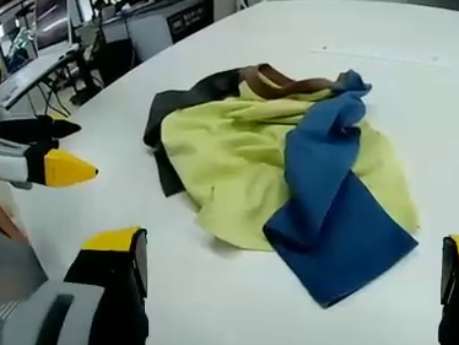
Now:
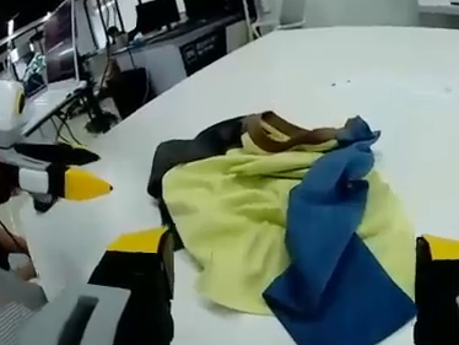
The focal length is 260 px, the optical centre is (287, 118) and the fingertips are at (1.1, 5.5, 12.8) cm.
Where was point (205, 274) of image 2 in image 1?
[204, 212]
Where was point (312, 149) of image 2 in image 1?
[306, 98]
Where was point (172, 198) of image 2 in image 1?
[171, 139]
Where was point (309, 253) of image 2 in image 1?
[308, 188]
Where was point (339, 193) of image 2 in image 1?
[333, 136]
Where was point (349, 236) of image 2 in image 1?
[345, 173]
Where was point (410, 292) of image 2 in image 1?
[405, 226]
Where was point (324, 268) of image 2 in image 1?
[322, 202]
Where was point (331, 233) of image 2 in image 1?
[328, 170]
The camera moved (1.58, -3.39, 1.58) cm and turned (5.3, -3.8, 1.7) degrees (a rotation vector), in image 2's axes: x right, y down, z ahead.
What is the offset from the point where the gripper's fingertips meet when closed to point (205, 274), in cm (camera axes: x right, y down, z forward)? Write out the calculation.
Match in image 1: (204, 212)
Lens distortion: too large to triangulate
Depth by eye ≈ 18.6 cm
Right of the camera ≈ -7.1 cm
Down from the camera ≈ 13.4 cm
Offset = (right, down, depth) − fingertips = (-7.1, 13.4, 18.6) − (1.1, 5.5, 12.8) = (-8.2, 7.9, 5.8) cm
Is that point where the fingertips would close? no
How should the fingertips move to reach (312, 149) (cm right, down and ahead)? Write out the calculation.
Match in image 1: (306, 98)
Lens distortion: small
Without the rotation = (306, 98) rotated by (-5.3, 3.8, -1.7) degrees = (323, 121)
Disparity in y = 121 − 149 = -28 px
Pixels from centre = 121 − 118 = 3 px
Depth = (focal length × move down − pixels from centre × move ahead) ÷ disparity = (260 × (-3.39) − 3 × 1.58) ÷ (-28) = (-881.4 − 4.74) ÷ (-28) = -886.14 ÷ (-28) = 31.6 cm
Right of the camera = (x − centre x) × depth ÷ focal length = (312 − 287) × 31.6 ÷ 260 = 3.0 cm
Down from the camera = (y − centre y) × depth ÷ focal length = (149 − 118) × 31.6 ÷ 260 = 3.8 cm
Offset = (right, down, depth) − fingertips = (3.0, 3.8, 31.6) − (1.1, 5.5, 12.8) = (1.9, -1.7, 18.8) cm
Is that point where the fingertips would close? no
